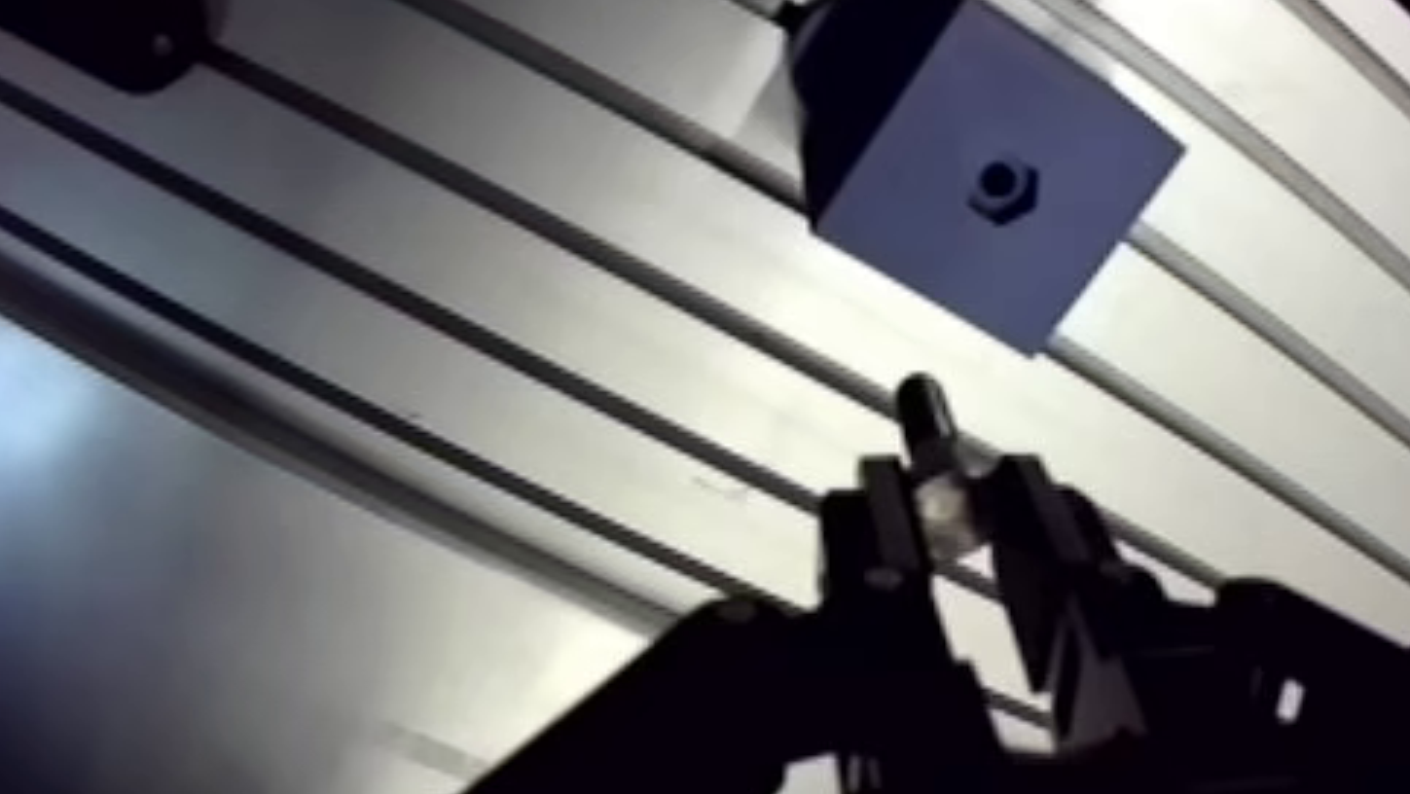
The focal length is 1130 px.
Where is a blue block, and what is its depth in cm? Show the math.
Pixel: (982, 162)
Edges: (865, 263), (1024, 25)
Size in pixels = √((1024 − 865)² + (263 − 25)²) = 286 px
Real size ≈ 7.6 cm
Distance = focal length × real size / size in pixels = 1130 × 7.6 / 286 = 30.0 cm
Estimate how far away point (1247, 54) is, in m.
0.33
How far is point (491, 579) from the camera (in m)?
0.42
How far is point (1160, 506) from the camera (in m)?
0.42
